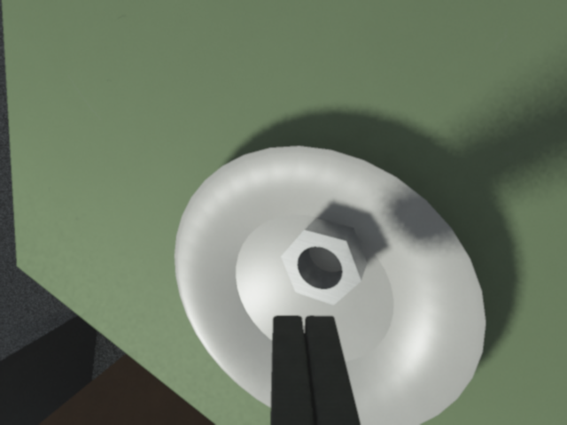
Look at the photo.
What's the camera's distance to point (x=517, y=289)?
It's roughly 122 mm from the lens.
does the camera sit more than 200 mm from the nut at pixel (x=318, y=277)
No.
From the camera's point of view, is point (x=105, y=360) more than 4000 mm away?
No.
